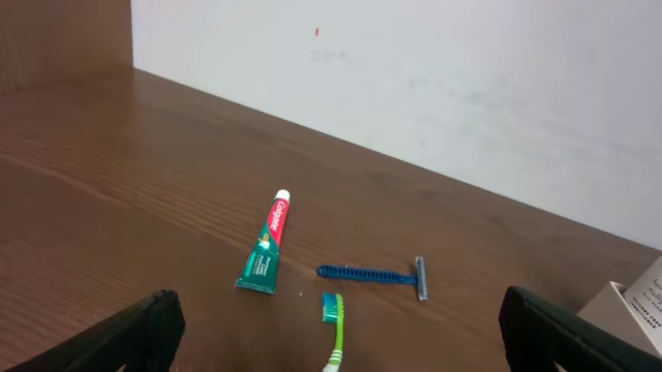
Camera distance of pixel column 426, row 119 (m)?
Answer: 0.576
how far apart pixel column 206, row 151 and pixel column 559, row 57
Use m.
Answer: 0.530
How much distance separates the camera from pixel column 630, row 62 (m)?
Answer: 0.471
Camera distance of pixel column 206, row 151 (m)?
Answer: 0.474
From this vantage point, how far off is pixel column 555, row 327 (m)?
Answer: 0.072
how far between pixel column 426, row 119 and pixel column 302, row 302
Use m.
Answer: 0.399
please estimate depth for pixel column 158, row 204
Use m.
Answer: 0.358
